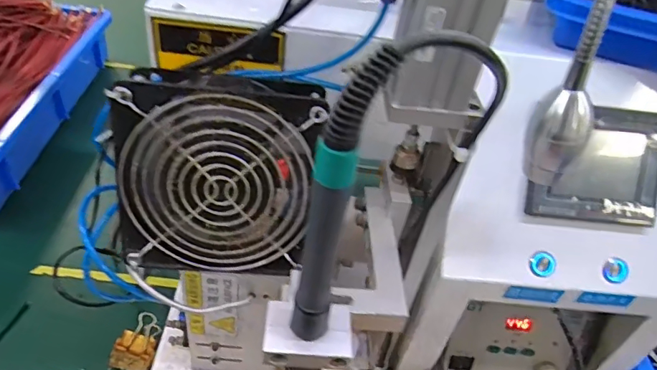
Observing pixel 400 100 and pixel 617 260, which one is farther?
pixel 617 260

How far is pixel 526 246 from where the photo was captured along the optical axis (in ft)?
1.03

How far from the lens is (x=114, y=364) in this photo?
406mm

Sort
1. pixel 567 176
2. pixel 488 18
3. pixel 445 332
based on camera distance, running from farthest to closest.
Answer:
pixel 445 332 > pixel 567 176 > pixel 488 18

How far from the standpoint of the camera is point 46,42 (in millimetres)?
663

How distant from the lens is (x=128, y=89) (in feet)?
0.82

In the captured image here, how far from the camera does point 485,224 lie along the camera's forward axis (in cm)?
31.4

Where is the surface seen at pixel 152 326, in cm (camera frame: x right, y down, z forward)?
(-16.4, 13.2, 43.0)

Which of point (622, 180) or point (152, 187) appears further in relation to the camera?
point (622, 180)

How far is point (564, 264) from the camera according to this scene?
0.31 m

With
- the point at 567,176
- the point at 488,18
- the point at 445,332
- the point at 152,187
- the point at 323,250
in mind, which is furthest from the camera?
the point at 445,332

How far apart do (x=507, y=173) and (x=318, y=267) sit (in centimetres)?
17.7

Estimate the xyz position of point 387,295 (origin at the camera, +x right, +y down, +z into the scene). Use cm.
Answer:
(3.1, 5.8, 24.5)

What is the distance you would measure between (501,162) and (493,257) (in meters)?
0.07

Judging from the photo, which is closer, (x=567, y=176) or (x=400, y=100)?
(x=400, y=100)

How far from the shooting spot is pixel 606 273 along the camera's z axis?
0.32 metres

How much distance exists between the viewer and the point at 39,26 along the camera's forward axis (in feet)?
2.23

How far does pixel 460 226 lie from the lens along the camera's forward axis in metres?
0.31

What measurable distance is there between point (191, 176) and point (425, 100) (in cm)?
13.9

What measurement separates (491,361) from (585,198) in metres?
0.17

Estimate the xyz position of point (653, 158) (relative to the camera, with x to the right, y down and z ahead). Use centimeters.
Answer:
(21.5, -1.7, 31.1)

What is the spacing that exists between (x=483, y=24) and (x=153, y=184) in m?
0.20

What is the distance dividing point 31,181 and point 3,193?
0.166 feet
